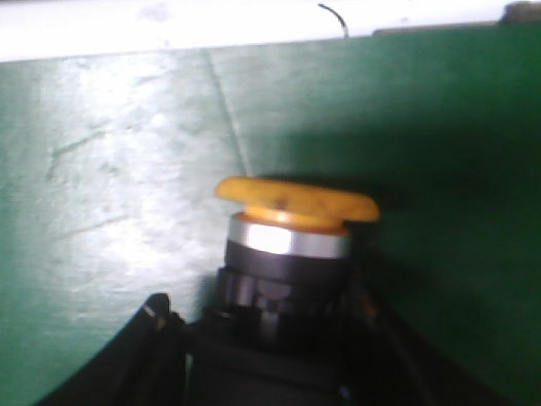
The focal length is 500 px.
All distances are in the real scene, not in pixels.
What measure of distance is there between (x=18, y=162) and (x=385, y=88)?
107 millimetres

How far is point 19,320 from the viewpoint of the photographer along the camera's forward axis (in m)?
0.147

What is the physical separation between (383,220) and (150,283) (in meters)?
0.067

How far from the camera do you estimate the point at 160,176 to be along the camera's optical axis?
0.464 ft

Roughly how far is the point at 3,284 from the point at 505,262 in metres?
0.139

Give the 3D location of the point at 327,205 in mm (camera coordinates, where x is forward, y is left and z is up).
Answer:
(104, -12, -1)

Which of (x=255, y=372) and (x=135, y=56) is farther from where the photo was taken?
(x=135, y=56)

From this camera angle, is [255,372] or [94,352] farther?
[94,352]

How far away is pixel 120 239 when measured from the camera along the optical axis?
143mm

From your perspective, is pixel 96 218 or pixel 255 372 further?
pixel 96 218

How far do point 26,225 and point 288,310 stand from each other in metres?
0.088

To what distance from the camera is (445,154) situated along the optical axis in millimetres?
134

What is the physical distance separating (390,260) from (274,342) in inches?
1.91

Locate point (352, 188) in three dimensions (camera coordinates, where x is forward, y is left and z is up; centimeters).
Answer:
(13.7, -2.2, 0.4)

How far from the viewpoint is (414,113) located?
135 millimetres

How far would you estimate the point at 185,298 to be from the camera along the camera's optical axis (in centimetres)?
14.1

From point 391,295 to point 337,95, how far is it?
55mm

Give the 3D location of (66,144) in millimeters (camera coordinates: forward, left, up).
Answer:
(144, 59, 17)

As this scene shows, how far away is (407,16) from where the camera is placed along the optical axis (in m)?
0.141

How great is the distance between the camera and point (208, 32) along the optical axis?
146 mm

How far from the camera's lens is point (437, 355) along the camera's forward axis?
0.086 m
